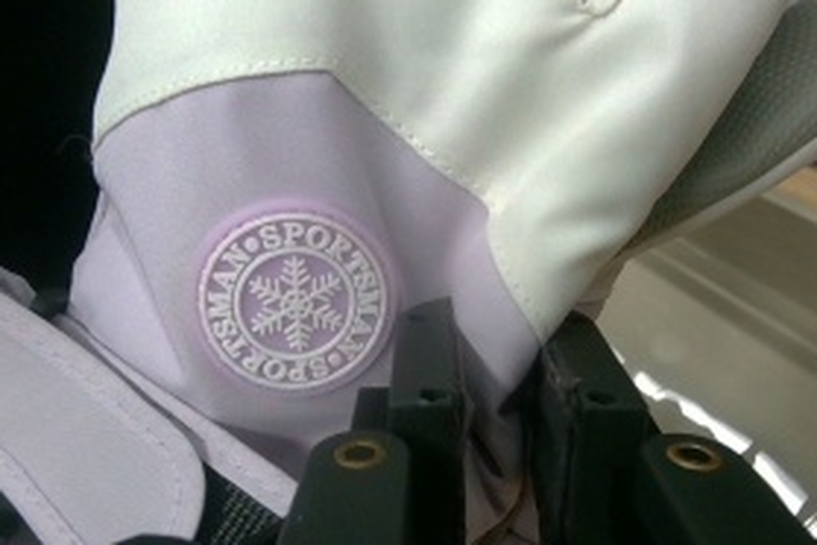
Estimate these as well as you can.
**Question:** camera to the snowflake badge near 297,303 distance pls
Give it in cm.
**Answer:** approximately 8.8 cm

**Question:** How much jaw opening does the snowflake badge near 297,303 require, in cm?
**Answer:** approximately 2.6 cm

